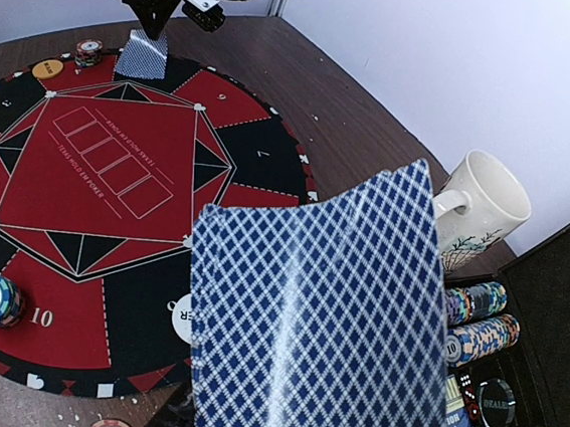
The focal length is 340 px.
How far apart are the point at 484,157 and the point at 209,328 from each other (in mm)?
340

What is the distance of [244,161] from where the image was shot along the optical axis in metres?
0.389

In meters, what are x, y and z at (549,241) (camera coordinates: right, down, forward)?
(0.312, 0.037, 0.319)

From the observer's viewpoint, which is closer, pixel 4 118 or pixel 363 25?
pixel 4 118

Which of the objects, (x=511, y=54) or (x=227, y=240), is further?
(x=511, y=54)

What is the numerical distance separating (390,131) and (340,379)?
530 mm

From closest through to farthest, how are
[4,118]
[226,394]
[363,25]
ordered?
[226,394], [4,118], [363,25]

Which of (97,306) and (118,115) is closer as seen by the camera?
(97,306)

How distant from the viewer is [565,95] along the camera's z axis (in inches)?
13.55

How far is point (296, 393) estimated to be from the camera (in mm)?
69

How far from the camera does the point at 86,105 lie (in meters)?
0.364

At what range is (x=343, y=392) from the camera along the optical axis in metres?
0.067

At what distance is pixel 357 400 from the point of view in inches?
2.57

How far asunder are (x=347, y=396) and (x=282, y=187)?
325 millimetres

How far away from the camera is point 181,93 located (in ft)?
1.407

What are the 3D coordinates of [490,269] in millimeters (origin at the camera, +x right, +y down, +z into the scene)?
(288, 82, 418)

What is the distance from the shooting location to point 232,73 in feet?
1.640

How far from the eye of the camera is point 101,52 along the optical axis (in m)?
0.408

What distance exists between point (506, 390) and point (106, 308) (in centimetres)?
41.2

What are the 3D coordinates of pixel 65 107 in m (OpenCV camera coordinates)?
(-0.275, -0.131, 0.352)

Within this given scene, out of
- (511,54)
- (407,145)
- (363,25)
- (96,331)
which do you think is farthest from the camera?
(363,25)

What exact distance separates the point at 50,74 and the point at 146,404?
1.424 feet

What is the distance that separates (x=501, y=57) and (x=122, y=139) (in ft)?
1.750
